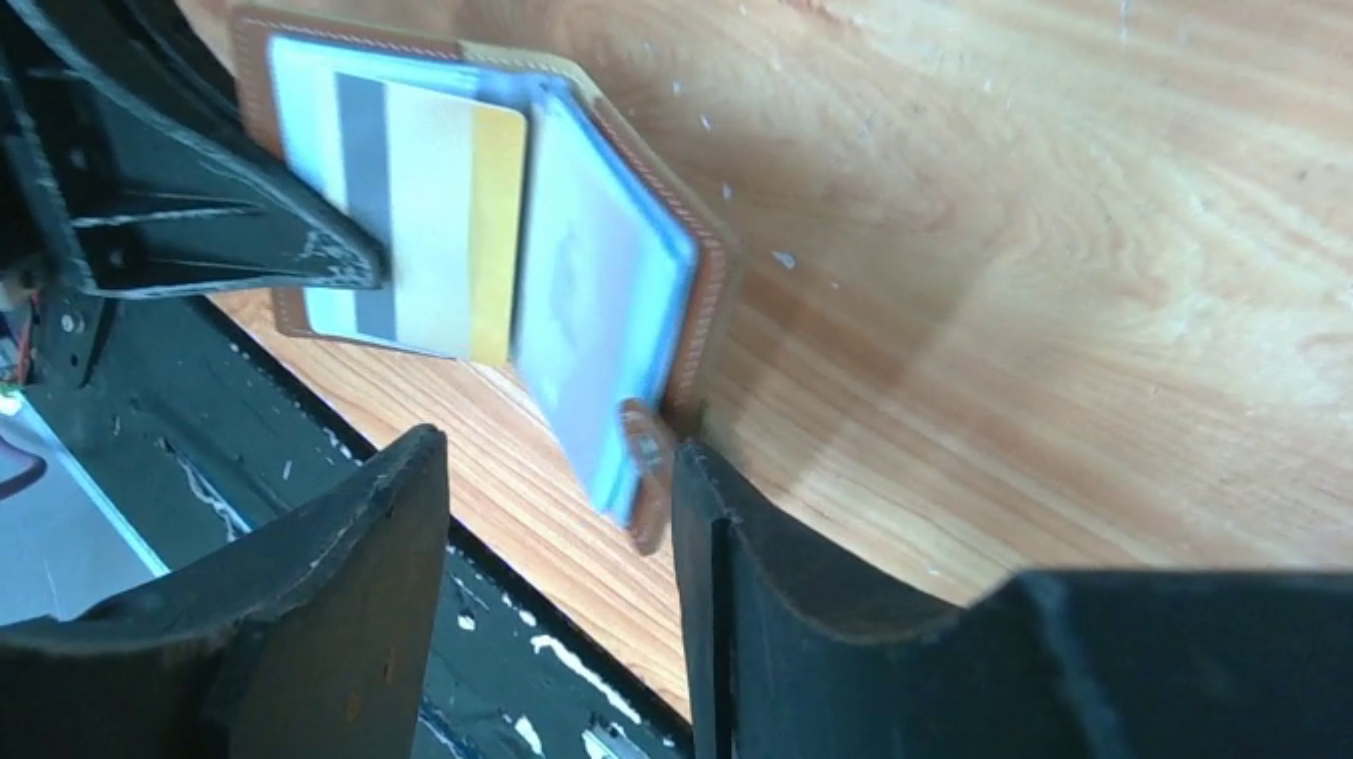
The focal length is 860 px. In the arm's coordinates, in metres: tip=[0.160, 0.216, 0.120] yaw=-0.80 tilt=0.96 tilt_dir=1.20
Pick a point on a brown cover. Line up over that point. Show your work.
Brown cover: pixel (260, 22)
Where the gripper would land: (772, 392)
Offset right in the image ≈ -0.089 m
Offset up in the image ≈ 0.092 m
Image right, in the arm's axes = (cos(yaw), sin(yaw)) = (cos(-0.80), sin(-0.80)) = (0.697, -0.717)
Image up, in the arm's axes = (-sin(yaw), cos(yaw)) = (0.717, 0.697)
Move = offset right × image right + offset up × image up = -0.089 × (0.697, -0.717) + 0.092 × (0.717, 0.697) = (0.004, 0.128) m
Goal = tip + move = (0.160, 0.216) + (0.004, 0.128) = (0.164, 0.344) m
Length of the move = √(0.004² + 0.128²) = 0.128 m
Already lined up (within 0.02 m)? 0.128 ≥ 0.02, so no
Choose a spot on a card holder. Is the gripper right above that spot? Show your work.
Card holder: pixel (532, 82)
Where the gripper would land: (772, 392)
Offset right in the image ≈ -0.034 m
Offset up in the image ≈ 0.076 m
Image right, in the arm's axes = (cos(yaw), sin(yaw)) = (cos(-0.80), sin(-0.80)) = (0.697, -0.717)
Image up, in the arm's axes = (-sin(yaw), cos(yaw)) = (0.717, 0.697)
Move = offset right × image right + offset up × image up = -0.034 × (0.697, -0.717) + 0.076 × (0.717, 0.697) = (0.031, 0.077) m
Goal = tip + move = (0.160, 0.216) + (0.031, 0.077) = (0.191, 0.293) m
Length of the move = √(0.031² + 0.077²) = 0.083 m
Lined up (within 0.02 m)? 0.083 ≥ 0.02, so no
